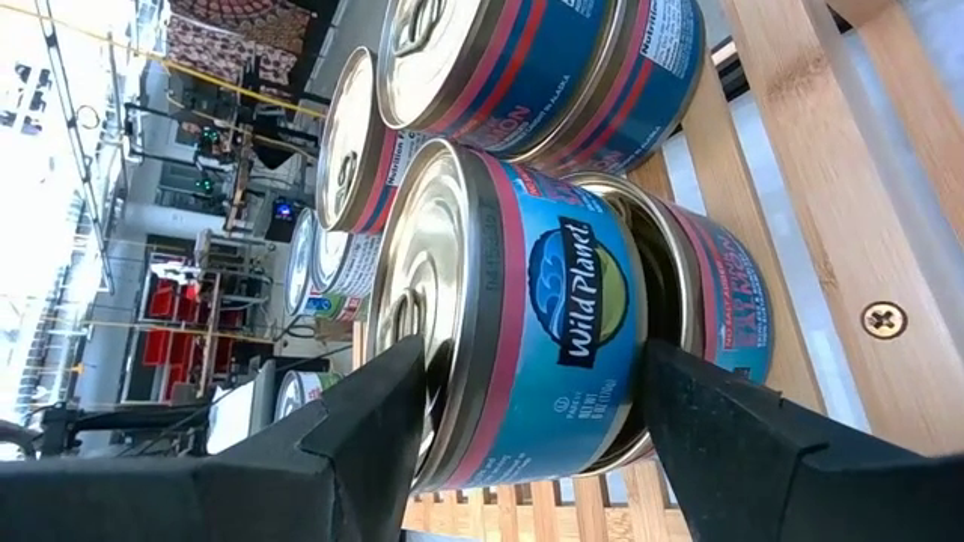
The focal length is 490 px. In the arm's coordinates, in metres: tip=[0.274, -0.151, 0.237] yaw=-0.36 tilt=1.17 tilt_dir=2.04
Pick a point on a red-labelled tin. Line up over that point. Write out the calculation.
Red-labelled tin: at (723, 294)
Where the gripper would land: (535, 355)
Gap right in the picture ≈ 0.016 m
Gap up in the picture ≈ 0.018 m
Picture right, in the arm's axes = (cos(yaw), sin(yaw)) = (cos(-0.36), sin(-0.36)) = (0.936, -0.352)
Picture up, in the arm's axes = (-sin(yaw), cos(yaw)) = (0.352, 0.936)
Move = gap right × picture right + gap up × picture up = 0.016 × (0.936, -0.352) + 0.018 × (0.352, 0.936) = (0.021, 0.011) m
Goal = tip + move = (0.274, -0.151) + (0.021, 0.011) = (0.295, -0.140) m
Distance to move = √(0.021² + 0.011²) = 0.024 m
Lined up before the move (within 0.02 m)? 0.024 ≥ 0.02, so no
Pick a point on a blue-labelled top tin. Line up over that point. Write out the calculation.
Blue-labelled top tin: at (512, 315)
Where the gripper would land: (535, 355)
Gap right in the picture ≈ 0.015 m, after correcting for the viewing angle (in raw pixels, the point is left of the landing spot)
Gap up in the picture ≈ 0.005 m
Picture right, in the arm's axes = (cos(yaw), sin(yaw)) = (cos(-0.36), sin(-0.36)) = (0.936, -0.352)
Picture up, in the arm's axes = (-sin(yaw), cos(yaw)) = (0.352, 0.936)
Move = gap right × picture right + gap up × picture up = 0.015 × (0.936, -0.352) + 0.005 × (0.352, 0.936) = (0.016, -0.001) m
Goal = tip + move = (0.274, -0.151) + (0.016, -0.001) = (0.290, -0.152) m
Distance to move = √(0.016² + (-0.001)²) = 0.016 m
Lined up before the move (within 0.02 m)? 0.016 < 0.02, so yes
